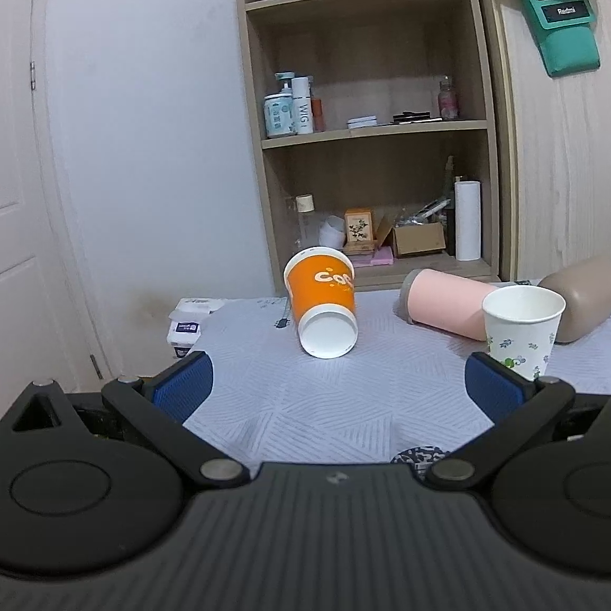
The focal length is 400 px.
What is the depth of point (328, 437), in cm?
28.4
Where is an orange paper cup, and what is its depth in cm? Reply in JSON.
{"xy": [325, 307], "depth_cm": 37.9}
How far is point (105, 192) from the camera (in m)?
1.150
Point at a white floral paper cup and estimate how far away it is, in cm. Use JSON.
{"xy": [523, 331], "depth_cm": 27.2}
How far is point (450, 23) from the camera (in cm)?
78.7
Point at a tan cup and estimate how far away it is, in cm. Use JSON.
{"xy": [586, 297], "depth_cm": 33.2}
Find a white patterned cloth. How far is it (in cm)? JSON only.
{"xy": [356, 402], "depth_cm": 32.2}
